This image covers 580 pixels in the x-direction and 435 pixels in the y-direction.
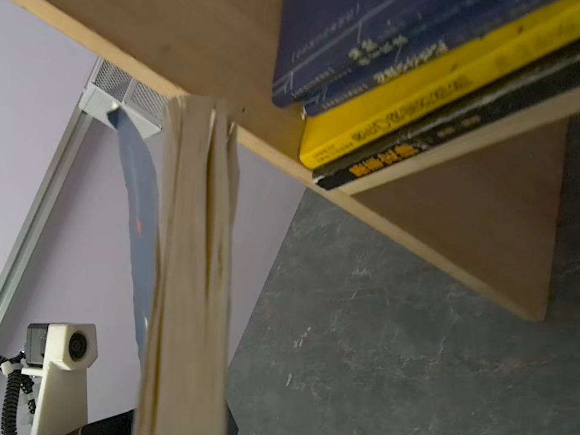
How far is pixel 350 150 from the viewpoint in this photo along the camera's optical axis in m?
0.246

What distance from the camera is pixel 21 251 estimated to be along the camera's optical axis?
0.554 meters

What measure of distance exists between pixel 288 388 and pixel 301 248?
211mm

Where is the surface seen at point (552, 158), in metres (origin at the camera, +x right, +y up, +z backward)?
(0.204, 0.041, -0.420)

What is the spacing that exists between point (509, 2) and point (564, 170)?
0.979 ft

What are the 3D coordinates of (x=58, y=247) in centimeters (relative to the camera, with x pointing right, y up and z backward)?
(-36.4, -4.2, -59.9)

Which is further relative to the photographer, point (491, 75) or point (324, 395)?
point (324, 395)

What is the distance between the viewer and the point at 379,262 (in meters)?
0.543

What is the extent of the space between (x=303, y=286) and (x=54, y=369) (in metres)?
0.422

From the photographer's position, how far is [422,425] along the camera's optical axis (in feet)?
1.320

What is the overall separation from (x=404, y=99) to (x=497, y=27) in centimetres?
3.9

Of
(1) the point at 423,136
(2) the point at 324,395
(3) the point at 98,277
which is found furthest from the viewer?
(3) the point at 98,277

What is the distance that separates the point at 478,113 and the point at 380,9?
56 millimetres

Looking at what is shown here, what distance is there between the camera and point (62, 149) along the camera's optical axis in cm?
58.5

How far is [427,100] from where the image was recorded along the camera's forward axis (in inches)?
8.06

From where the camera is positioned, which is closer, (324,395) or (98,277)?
(324,395)

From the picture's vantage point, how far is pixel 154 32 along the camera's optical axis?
236mm

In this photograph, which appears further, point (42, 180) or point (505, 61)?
point (42, 180)

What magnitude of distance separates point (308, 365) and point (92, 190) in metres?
0.408

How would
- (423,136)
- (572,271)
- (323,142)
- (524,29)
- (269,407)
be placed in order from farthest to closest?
(269,407) > (572,271) > (323,142) > (423,136) > (524,29)

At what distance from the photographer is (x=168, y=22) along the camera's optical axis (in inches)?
9.47

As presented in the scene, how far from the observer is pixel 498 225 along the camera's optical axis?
36.9 centimetres

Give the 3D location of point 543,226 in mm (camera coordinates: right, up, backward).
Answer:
(191, -11, -400)
